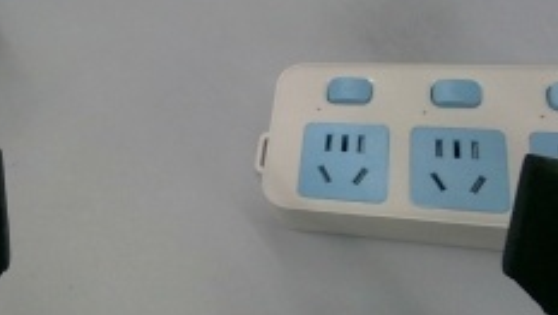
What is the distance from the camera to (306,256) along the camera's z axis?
0.230m

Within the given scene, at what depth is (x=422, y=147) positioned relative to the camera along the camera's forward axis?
0.697ft

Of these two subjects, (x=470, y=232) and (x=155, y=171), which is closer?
(x=470, y=232)

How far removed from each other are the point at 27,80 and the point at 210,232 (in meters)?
0.156

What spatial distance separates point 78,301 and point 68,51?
6.02 inches

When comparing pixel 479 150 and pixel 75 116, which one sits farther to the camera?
pixel 75 116

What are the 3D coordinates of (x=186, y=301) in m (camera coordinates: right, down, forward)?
(-0.041, 0.063, 0.228)

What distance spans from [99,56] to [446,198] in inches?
8.08

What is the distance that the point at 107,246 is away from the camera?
0.800 ft

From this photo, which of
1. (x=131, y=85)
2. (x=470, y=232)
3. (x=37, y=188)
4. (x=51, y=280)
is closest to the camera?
(x=470, y=232)

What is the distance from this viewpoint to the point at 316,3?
11.40 inches

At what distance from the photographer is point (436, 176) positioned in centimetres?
20.7

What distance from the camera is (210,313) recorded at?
0.738ft

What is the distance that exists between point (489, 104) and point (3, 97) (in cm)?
26.0

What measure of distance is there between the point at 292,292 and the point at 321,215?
38 mm

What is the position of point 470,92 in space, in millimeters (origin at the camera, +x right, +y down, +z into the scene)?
(74, -26, 218)

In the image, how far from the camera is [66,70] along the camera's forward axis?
29.6 centimetres

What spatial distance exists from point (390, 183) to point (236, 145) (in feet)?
0.269

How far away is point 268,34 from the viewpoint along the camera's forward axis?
285 millimetres

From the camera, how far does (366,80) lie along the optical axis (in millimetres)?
227

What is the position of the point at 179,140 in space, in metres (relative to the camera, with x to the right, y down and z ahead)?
(-0.051, -0.009, 0.264)

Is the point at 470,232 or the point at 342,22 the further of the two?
the point at 342,22

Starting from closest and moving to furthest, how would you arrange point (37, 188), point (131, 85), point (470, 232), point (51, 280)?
point (470, 232), point (51, 280), point (37, 188), point (131, 85)
